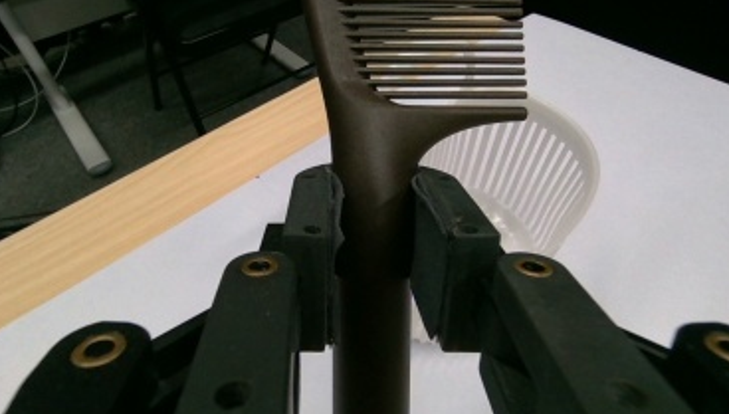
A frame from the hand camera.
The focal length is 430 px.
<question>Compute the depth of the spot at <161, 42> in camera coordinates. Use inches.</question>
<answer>~39.1 inches</answer>
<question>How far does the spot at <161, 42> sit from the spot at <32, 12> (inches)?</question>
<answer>~22.4 inches</answer>
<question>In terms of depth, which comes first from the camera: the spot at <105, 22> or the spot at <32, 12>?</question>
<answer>the spot at <32, 12></answer>
